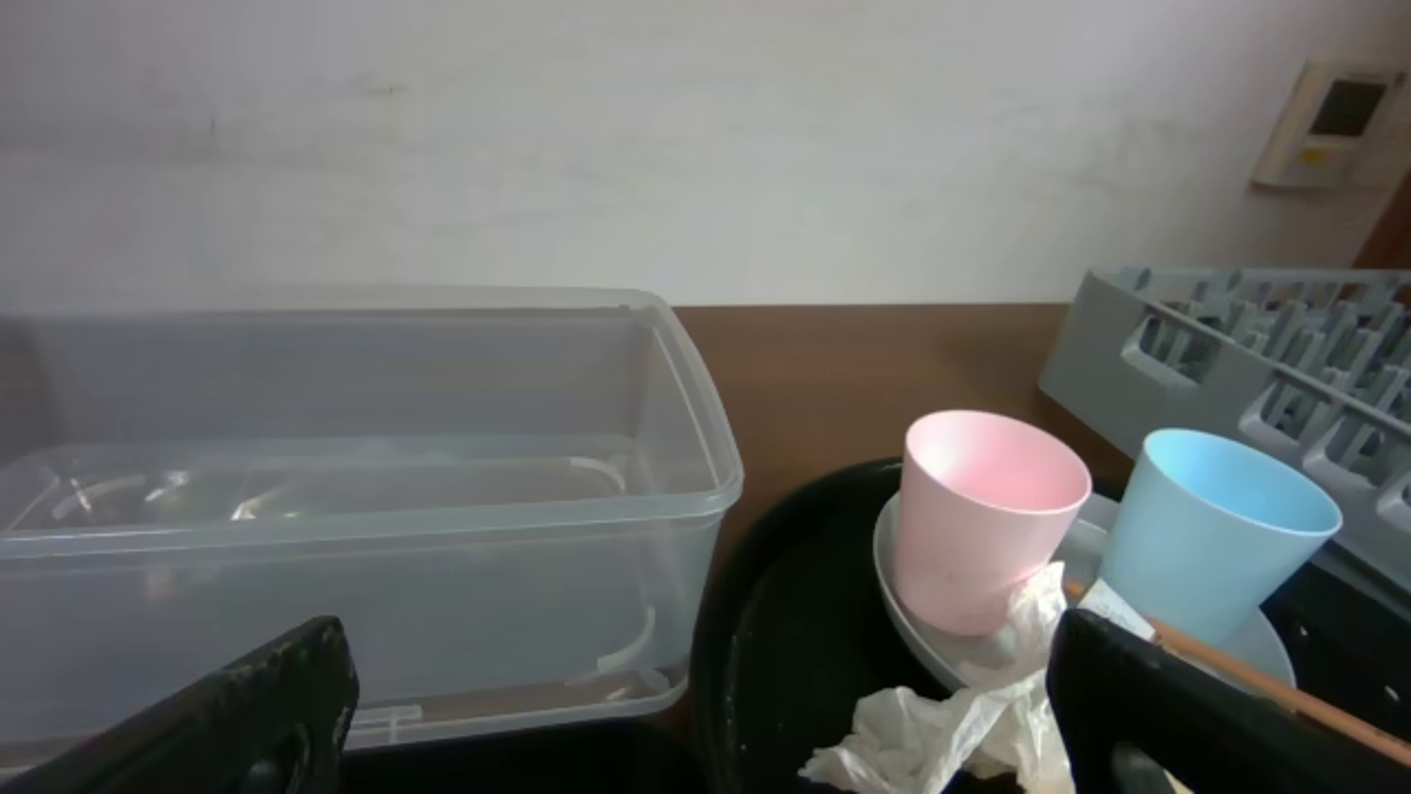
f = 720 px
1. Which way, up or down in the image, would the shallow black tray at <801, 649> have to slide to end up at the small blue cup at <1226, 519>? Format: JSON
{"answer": "up"}
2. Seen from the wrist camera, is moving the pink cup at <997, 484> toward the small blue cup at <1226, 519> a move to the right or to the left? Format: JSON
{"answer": "right"}
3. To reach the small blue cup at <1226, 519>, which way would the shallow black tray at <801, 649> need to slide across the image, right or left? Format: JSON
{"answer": "right"}
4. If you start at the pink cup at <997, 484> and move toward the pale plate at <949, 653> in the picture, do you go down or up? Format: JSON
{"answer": "down"}
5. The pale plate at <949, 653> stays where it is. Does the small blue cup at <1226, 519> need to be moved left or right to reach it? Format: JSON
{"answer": "left"}
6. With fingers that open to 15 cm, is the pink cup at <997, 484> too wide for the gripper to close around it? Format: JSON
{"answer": false}
